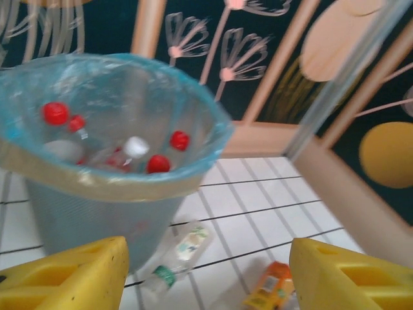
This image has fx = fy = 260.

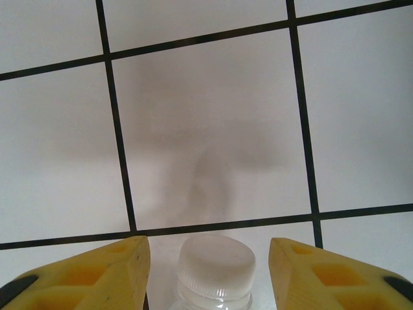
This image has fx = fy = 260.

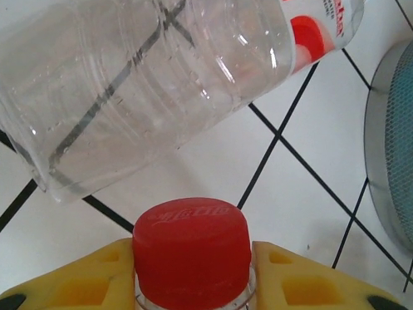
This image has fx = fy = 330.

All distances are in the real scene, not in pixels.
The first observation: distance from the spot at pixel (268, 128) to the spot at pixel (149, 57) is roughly 0.464 m
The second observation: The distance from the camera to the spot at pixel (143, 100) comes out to 0.140 m.
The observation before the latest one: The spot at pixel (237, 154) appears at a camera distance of 0.136 m.
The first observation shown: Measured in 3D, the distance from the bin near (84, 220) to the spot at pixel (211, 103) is 0.230 m.
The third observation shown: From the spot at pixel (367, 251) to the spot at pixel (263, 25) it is 0.219 m.
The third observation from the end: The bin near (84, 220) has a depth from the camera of 0.286 m.
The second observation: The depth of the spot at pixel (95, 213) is 0.147 m.
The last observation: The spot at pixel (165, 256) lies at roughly 0.062 m from the camera.
